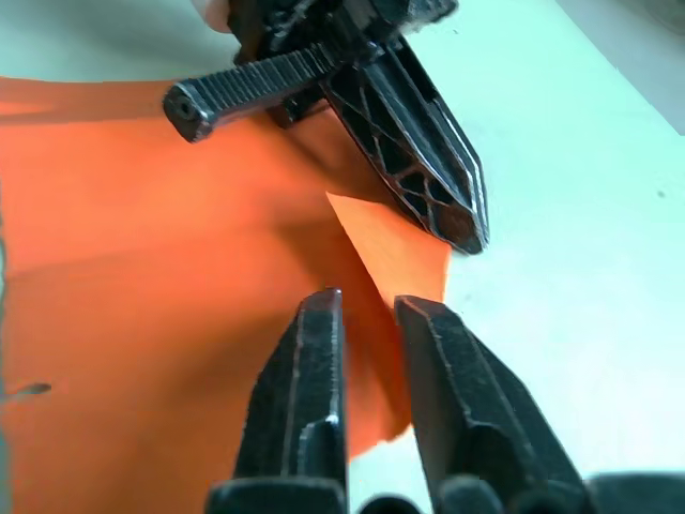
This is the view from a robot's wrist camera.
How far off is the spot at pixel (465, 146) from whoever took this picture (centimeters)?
12.1 centimeters

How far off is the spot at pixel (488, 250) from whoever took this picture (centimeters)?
14.3 centimeters

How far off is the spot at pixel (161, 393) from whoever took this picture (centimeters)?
9.4 centimeters

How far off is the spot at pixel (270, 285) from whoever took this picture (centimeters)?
11.3 centimeters

